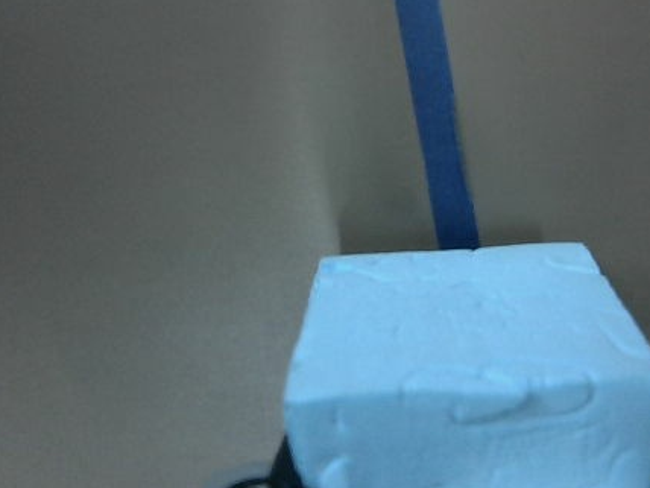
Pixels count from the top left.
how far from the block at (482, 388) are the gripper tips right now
1.9 in
